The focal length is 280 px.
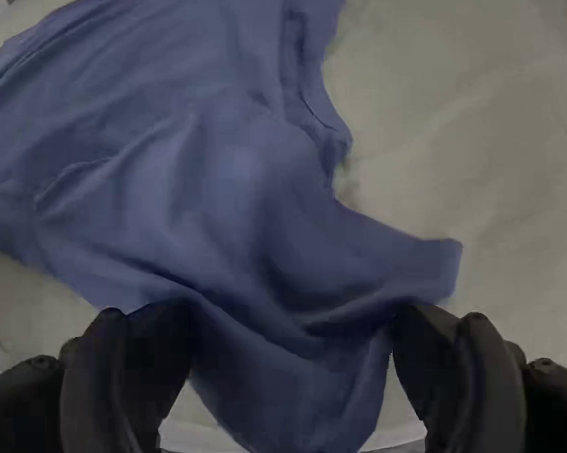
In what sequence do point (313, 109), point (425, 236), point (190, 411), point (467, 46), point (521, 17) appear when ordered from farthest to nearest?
point (521, 17)
point (467, 46)
point (313, 109)
point (425, 236)
point (190, 411)

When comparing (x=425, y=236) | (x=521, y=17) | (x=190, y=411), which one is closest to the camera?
(x=190, y=411)

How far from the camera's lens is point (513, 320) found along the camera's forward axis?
11.0 centimetres

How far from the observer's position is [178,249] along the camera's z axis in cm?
16.3

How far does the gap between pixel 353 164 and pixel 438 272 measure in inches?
3.24

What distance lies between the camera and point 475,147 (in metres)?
0.150

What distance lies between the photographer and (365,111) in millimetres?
165

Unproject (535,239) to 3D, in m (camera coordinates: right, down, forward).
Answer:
(0.149, 0.015, 0.124)

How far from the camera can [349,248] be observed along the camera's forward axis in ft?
0.568

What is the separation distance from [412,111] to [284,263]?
0.426 ft

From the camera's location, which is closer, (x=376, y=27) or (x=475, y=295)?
(x=475, y=295)

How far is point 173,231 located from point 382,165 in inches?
5.11

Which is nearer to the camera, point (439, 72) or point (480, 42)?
point (439, 72)

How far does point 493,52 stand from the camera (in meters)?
0.195

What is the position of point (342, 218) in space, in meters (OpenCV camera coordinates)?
(0.038, -0.005, 0.181)

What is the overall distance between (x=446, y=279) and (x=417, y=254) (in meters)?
0.023

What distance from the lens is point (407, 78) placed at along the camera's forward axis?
0.177m

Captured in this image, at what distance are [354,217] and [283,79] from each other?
0.121 meters

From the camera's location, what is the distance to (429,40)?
19.9 centimetres

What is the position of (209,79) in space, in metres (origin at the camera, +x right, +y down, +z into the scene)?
(-0.072, -0.135, 0.233)

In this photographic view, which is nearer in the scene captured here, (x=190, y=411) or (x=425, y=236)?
(x=190, y=411)

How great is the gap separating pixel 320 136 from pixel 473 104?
5.02 inches

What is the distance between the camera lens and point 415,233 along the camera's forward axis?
0.436ft
